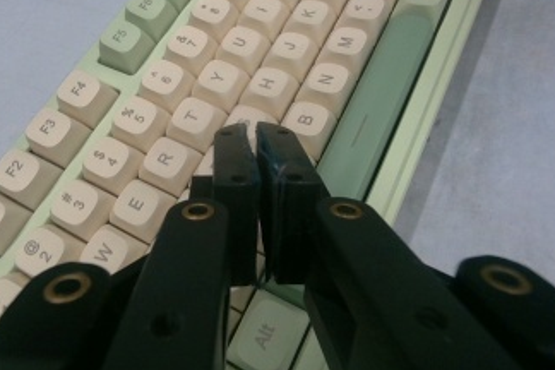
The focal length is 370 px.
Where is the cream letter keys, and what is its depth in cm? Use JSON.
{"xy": [197, 119], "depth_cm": 13.5}
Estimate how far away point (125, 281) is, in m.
0.064
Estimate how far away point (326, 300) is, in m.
0.074
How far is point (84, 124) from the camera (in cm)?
14.4
